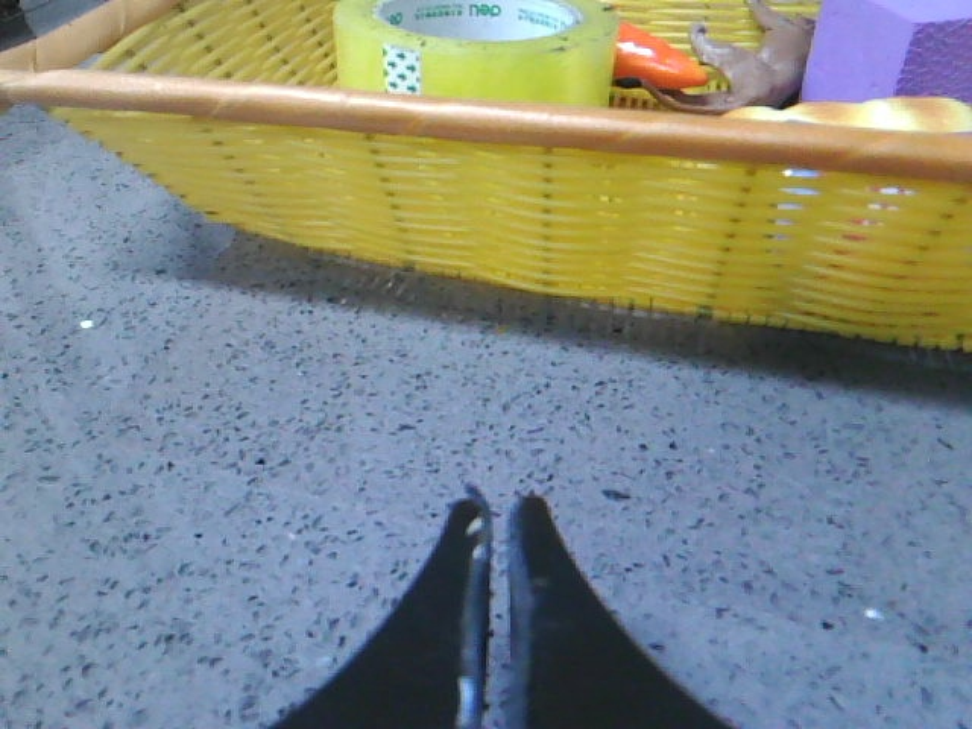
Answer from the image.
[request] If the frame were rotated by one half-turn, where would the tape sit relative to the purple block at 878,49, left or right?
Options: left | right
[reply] right
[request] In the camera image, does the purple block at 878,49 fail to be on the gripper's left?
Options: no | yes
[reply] yes
